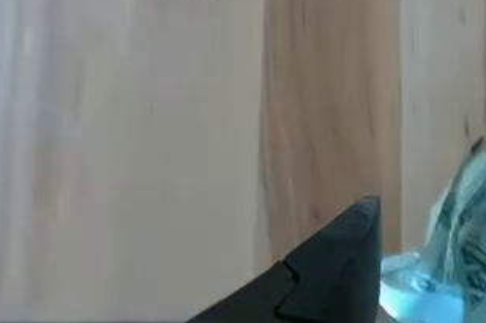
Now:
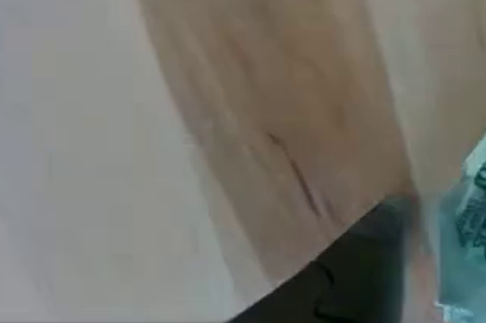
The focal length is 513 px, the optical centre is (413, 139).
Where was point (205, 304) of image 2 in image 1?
hidden
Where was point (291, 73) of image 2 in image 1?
[339, 166]
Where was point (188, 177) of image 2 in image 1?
[250, 215]
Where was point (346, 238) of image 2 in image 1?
on the gripper
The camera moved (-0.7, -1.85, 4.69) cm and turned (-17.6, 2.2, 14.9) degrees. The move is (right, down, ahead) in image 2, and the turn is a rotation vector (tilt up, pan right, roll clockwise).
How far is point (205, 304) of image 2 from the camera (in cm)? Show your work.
Match in image 1: hidden, so can't triangulate
Depth ≈ 10.6 cm
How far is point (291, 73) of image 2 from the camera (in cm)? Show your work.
Match in image 1: (339, 166)
Lens distortion: small
With the camera's turn undone = (339, 166) rotated by (17.6, -2.2, -14.9) degrees = (305, 29)
Shift in y = 29 − 73 = -44 px
Pixels from centre = 29 − 139 = -110 px
Depth = (focal length × move down − pixels from centre × move ahead) / shift = (513 × (-1.85) − (-110) × 4.69) / (-44) = (-949.05 − (-515.9)) / (-44) = -433.15 / (-44) = 9.8 cm
